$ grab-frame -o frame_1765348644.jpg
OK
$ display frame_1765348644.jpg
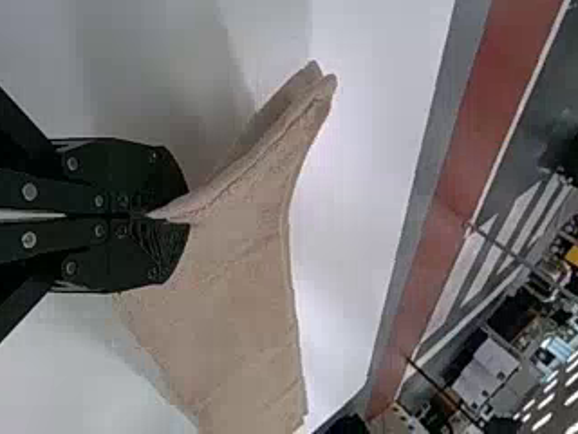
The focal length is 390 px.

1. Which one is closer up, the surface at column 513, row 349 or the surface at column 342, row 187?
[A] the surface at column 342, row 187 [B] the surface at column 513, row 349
A
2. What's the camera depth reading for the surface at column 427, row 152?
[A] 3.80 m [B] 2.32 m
B
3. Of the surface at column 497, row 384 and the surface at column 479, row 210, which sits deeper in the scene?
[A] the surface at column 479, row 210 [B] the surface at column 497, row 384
B
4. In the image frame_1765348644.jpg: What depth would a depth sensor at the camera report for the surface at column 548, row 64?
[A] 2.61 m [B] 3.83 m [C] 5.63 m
A
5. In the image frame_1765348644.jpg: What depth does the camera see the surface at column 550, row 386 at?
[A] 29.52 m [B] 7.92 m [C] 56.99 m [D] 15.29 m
B
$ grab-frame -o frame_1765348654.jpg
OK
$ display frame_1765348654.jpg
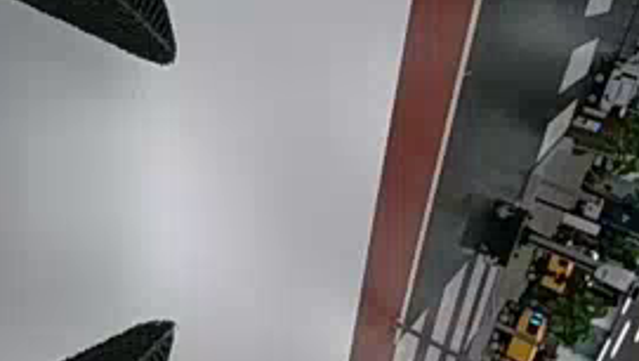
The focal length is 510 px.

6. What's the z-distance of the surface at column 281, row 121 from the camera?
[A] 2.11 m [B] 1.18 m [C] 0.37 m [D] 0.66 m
C
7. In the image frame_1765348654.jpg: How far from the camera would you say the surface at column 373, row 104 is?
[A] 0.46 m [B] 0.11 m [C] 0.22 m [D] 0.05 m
A
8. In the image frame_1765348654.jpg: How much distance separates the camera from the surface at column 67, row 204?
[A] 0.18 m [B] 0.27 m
B
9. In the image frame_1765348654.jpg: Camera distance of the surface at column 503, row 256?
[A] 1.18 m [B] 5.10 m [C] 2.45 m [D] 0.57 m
B
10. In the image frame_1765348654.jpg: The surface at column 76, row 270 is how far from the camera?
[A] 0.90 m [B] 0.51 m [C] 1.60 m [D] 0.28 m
D
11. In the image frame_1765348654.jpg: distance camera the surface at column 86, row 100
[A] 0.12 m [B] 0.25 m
B
